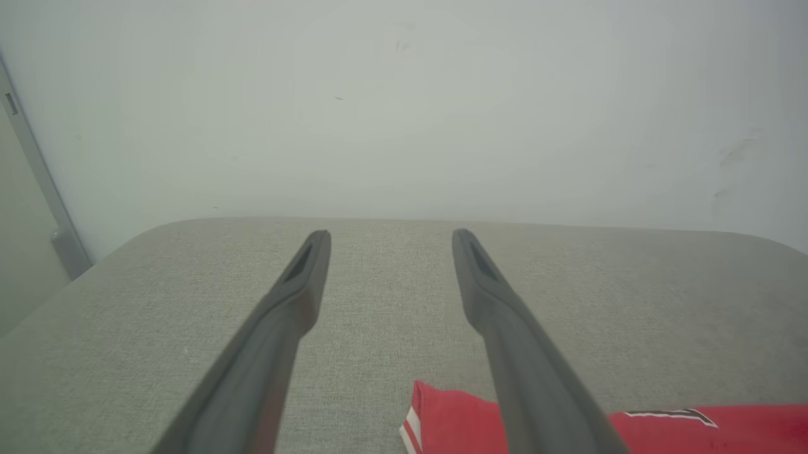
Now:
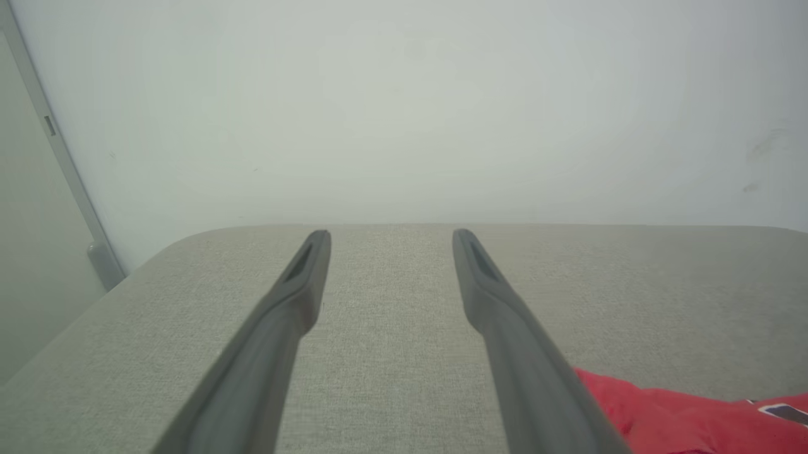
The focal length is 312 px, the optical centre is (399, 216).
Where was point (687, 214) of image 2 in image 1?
[659, 218]
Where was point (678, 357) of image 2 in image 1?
[647, 359]
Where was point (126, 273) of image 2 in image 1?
[92, 262]
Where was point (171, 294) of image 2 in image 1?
[137, 287]
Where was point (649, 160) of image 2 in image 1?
[626, 164]
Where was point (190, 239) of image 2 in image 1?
[160, 229]
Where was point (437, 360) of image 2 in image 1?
[412, 360]
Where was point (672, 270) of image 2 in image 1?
[644, 272]
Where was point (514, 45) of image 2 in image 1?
[500, 44]
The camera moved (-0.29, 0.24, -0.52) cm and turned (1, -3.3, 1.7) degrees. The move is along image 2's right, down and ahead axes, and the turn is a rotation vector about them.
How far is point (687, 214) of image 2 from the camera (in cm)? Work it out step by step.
In image 1: (659, 218)
Lens distortion: too large to triangulate
Estimated depth ≈ 66.2 cm
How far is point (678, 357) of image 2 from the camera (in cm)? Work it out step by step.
In image 1: (647, 359)
Lens distortion: too large to triangulate
Estimated depth ≈ 25.4 cm
